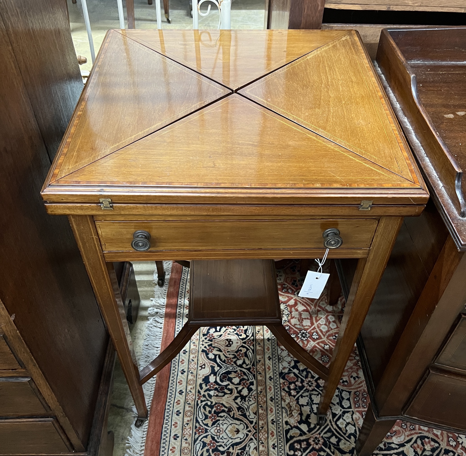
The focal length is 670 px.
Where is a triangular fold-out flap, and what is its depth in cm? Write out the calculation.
Position in the image: (236, 155)
Opposite edges: (60, 180), (407, 183)
Apparent span = √((407 - 60)² + (183 - 180)²) = 347 px
Actual span ≈ 53.8 cm
Depth = focal length × actual span / apparent span = 670 × 53.8 / 347 = 103.9 cm
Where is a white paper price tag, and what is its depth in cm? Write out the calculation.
Position in the image: (313, 284)
Opposite edges: (303, 297), (323, 273)
Apparent span = √((323 - 303)² + (297 - 273)²) = 31 px
Actual span ≈ 5.3 cm
Depth = focal length × actual span / apparent span = 670 × 5.3 / 31 = 114.5 cm
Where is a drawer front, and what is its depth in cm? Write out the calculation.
Position in the image: (235, 234)
Opposite edges: (100, 234), (373, 232)
Apparent span = √((373 - 100)² + (234 - 232)²) = 273 px
Actual span ≈ 43.0 cm
Depth = focal length × actual span / apparent span = 670 × 43.0 / 273 = 105.5 cm
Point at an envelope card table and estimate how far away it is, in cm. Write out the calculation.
Position in the image: (232, 161)
Opposite edges: (56, 161), (413, 164)
Apparent span = √((413 - 56)² + (164 - 161)²) = 357 px
Actual span ≈ 57.5 cm
Depth = focal length × actual span / apparent span = 670 × 57.5 / 357 = 107.9 cm
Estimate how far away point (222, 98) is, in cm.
117.1
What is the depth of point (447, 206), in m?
0.98
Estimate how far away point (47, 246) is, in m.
1.15
